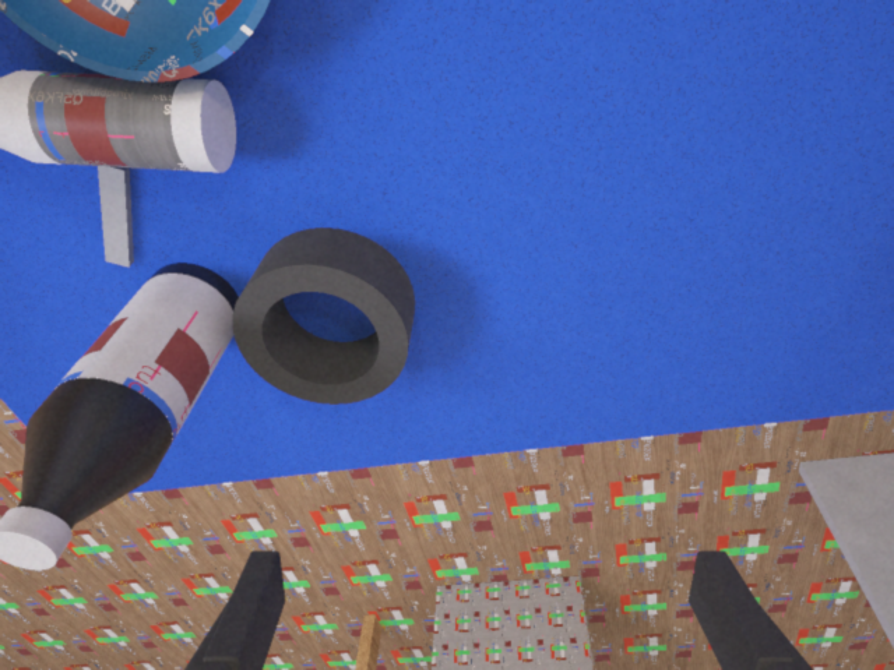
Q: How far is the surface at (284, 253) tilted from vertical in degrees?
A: 0
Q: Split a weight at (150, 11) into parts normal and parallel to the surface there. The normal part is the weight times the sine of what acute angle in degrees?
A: 50
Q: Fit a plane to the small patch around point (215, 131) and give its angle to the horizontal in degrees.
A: 90
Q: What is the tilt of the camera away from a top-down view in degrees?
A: 37
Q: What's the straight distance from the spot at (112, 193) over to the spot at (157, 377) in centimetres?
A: 12.9
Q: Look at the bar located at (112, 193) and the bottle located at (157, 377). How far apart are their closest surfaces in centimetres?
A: 1.4
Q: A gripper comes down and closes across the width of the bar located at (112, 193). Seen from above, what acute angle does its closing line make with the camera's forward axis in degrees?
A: 74
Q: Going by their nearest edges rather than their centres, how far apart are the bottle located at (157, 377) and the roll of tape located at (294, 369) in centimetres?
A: 1.3
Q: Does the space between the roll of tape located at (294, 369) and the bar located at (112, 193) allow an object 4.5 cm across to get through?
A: Yes
